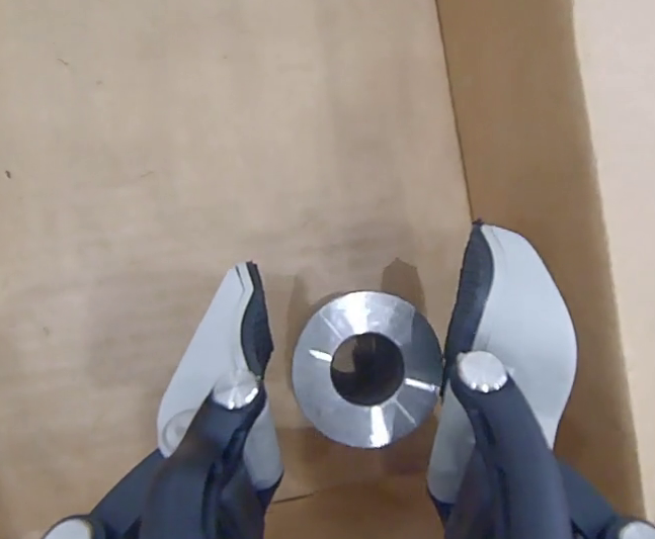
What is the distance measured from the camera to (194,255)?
168 millimetres

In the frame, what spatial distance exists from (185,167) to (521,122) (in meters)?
0.109

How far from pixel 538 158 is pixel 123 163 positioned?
132mm

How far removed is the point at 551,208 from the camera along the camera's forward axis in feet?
0.416

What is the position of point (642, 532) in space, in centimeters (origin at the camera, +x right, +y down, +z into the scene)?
(4.7, 4.0, 6.6)

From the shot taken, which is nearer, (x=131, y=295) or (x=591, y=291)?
(x=591, y=291)

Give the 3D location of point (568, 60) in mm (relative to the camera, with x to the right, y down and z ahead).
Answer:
(58, -51, 111)

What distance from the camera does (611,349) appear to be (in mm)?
110

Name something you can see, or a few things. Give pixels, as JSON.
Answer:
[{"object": "metal bushing", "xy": [369, 371]}]

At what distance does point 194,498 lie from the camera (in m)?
0.072

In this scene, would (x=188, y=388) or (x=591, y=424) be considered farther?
(x=591, y=424)

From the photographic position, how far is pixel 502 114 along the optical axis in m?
0.143

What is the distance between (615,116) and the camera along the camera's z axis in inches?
4.36

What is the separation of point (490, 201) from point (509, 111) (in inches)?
1.23

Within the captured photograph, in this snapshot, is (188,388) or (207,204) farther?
(207,204)

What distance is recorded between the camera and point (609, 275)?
108 millimetres

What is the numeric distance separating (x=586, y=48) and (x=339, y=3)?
9.5 centimetres

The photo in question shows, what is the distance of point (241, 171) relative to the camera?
0.556 ft
